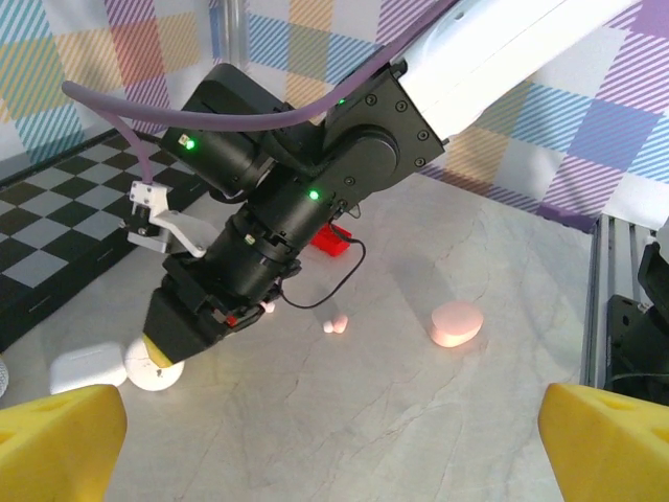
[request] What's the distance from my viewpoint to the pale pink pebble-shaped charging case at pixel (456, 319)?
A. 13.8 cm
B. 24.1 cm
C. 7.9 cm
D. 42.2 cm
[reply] D
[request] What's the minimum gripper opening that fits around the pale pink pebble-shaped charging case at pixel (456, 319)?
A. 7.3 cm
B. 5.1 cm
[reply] B
